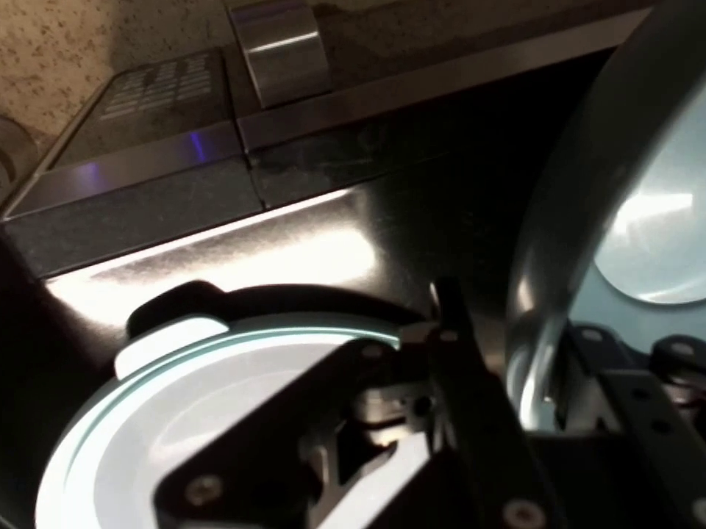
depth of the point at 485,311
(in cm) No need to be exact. 27
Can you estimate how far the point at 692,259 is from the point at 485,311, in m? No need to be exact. 0.10
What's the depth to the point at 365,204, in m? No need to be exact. 0.23
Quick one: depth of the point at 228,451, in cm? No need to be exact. 9
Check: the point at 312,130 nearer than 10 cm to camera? no
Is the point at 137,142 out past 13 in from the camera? no
